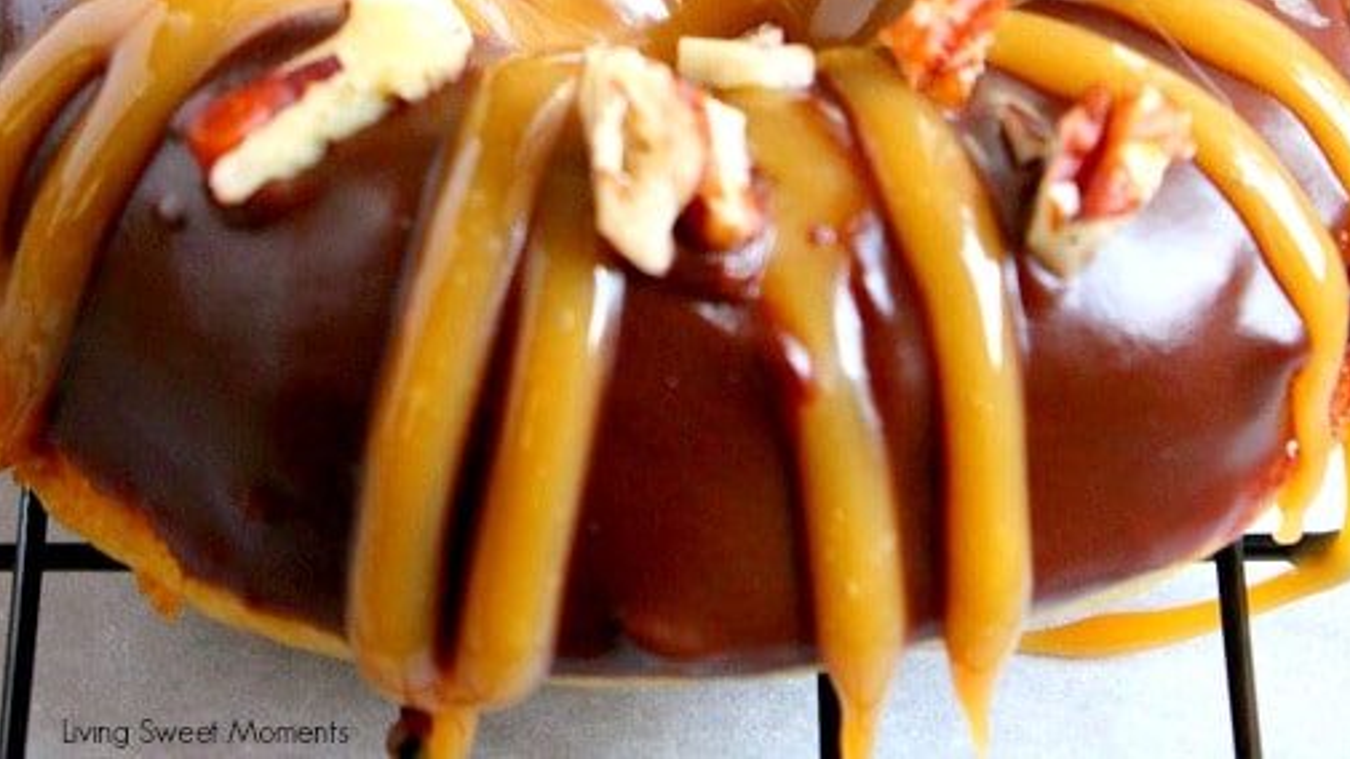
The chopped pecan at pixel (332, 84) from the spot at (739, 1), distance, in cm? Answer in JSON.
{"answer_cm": 3.6}
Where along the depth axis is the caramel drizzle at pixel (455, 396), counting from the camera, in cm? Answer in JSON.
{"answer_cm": 17.9}
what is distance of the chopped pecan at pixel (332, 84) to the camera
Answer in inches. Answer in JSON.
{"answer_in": 7.2}
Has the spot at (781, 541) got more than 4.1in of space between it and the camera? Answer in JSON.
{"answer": true}
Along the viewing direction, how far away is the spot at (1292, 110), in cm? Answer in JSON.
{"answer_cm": 19.1}
